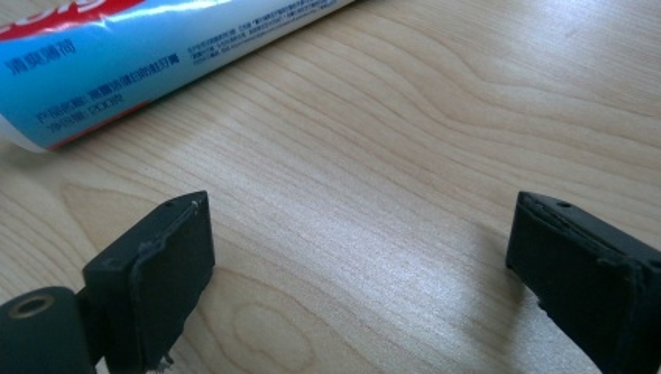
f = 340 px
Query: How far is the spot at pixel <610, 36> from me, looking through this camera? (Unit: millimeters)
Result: 145 mm
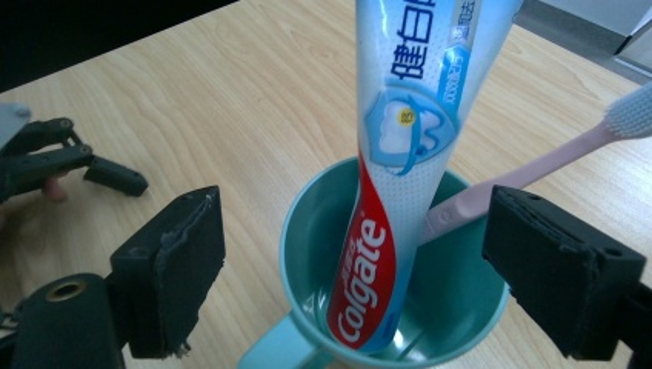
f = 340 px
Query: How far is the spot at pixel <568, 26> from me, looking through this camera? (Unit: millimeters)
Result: 1295 mm
